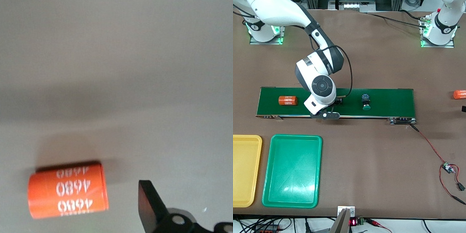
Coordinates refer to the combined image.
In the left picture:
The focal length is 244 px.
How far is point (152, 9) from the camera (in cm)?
17.8
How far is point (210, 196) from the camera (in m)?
0.323
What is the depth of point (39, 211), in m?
0.243
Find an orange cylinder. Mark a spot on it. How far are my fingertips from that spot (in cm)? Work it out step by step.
Where the fingertips would meet: pixel (68, 186), depth ≈ 16.4 cm
Orange cylinder: pixel (68, 191), depth ≈ 24.1 cm
Ahead = object depth - fingertip depth = 24.1 - 16.4 = 7.7 cm
Right of the fingertips ≈ -0.4 cm
Down from the fingertips ≈ 3.4 cm
Total distance = √(ahead² + right² + down²) = √(7.7² + (-0.4)² + 3.4²) = 8.4 cm
